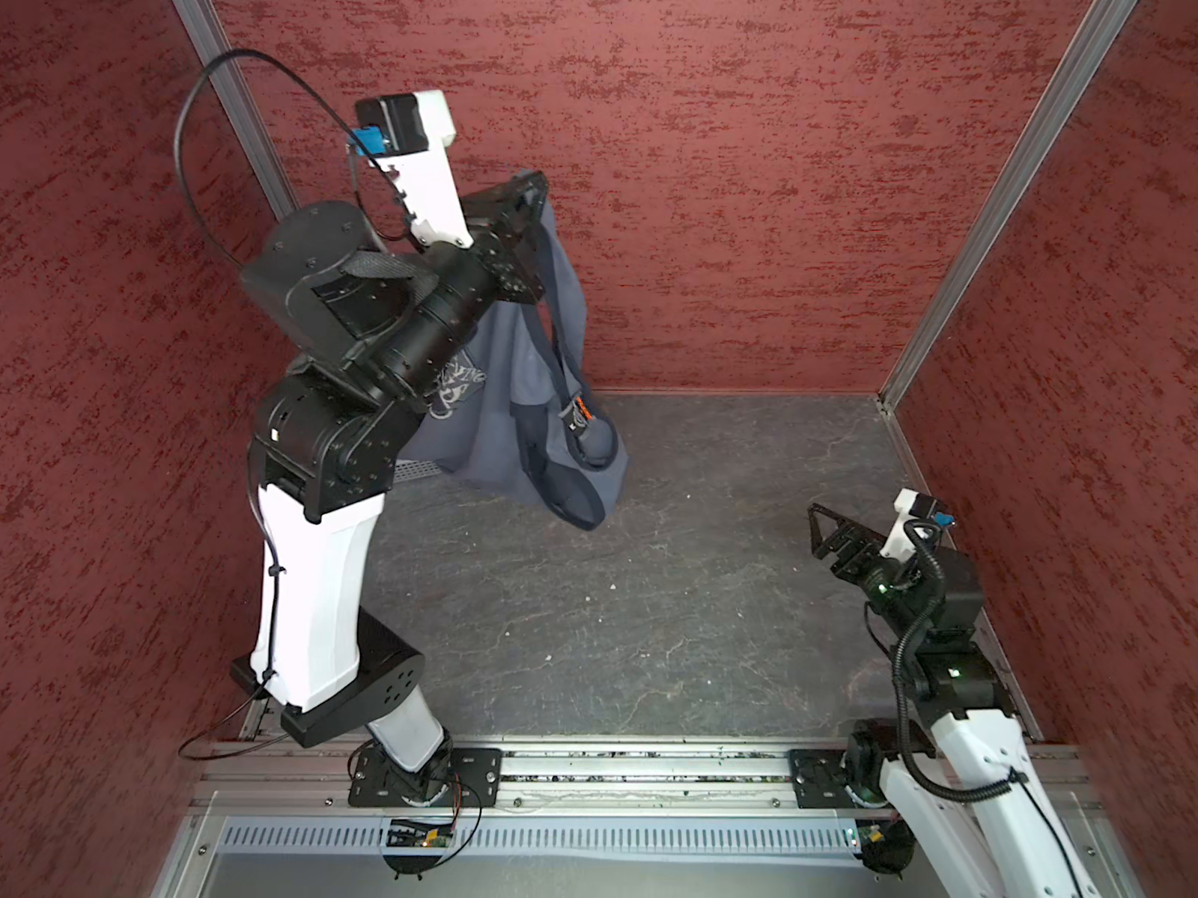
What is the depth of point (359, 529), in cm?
36.3
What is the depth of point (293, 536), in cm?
34.8
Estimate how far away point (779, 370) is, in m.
1.228
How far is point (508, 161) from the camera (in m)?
0.873
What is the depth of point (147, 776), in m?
0.662
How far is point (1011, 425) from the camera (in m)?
0.910
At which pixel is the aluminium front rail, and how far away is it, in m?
(226, 780), 0.755 m
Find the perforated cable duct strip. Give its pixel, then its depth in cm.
(239, 837), 70.8 cm
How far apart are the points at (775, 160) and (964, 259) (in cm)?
42.0
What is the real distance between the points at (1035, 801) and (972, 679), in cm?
10.5
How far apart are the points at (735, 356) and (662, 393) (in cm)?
18.4
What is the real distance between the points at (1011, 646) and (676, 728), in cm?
59.6
